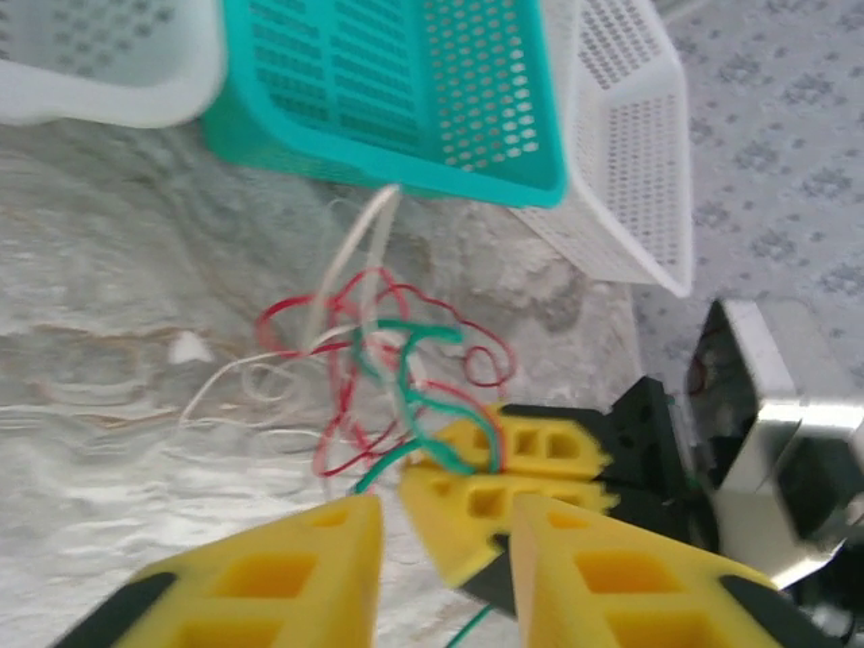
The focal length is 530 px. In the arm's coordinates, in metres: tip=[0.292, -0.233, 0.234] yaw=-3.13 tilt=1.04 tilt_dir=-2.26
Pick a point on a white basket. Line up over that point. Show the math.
White basket: at (115, 61)
Where the gripper would land: (92, 492)
Error right in the picture: about -0.035 m, ignoring height (the point only appears right of the landing spot because of the viewpoint)
Error up in the picture: about 0.173 m
Picture right, in the arm's axes = (cos(yaw), sin(yaw)) = (cos(-3.13), sin(-3.13)) = (-1.000, -0.012)
Picture up, in the arm's axes = (-sin(yaw), cos(yaw)) = (0.012, -1.000)
Move = error right * picture right + error up * picture up = -0.035 * (-1.000, -0.012) + 0.173 * (0.012, -1.000) = (0.037, -0.173) m
Target = tip + move = (0.292, -0.233) + (0.037, -0.173) = (0.329, -0.406) m
Length of the move = sqrt(0.037^2 + (-0.173)^2) = 0.177 m
Lined up to begin with (within 0.02 m)? 0.177 >= 0.02, so no
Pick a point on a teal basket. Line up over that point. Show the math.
Teal basket: at (424, 95)
Where the gripper would land: (92, 492)
Error right in the picture: about 0.192 m
Error up in the picture: about 0.315 m
Picture right, in the arm's axes = (cos(yaw), sin(yaw)) = (cos(-3.13), sin(-3.13)) = (-1.000, -0.012)
Picture up, in the arm's axes = (-sin(yaw), cos(yaw)) = (0.012, -1.000)
Move = error right * picture right + error up * picture up = 0.192 * (-1.000, -0.012) + 0.315 * (0.012, -1.000) = (-0.188, -0.317) m
Target = tip + move = (0.292, -0.233) + (-0.188, -0.317) = (0.104, -0.550) m
Length of the move = sqrt((-0.188)^2 + (-0.317)^2) = 0.369 m
Lined up to begin with (within 0.02 m)? 0.369 >= 0.02, so no
